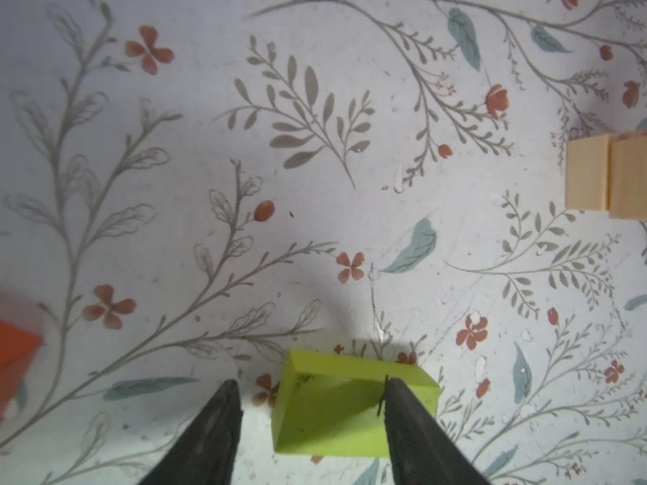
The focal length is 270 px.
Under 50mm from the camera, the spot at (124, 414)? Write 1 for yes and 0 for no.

0

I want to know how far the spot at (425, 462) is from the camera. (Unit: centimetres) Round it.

Approximately 7cm.

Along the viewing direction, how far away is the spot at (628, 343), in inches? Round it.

I'd estimate 6in.

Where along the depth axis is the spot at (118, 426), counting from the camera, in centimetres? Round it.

Its depth is about 9cm.

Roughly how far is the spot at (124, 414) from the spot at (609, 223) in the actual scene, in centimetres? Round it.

Somewhere around 23cm.

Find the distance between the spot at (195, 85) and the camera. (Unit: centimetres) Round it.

That's 8cm.

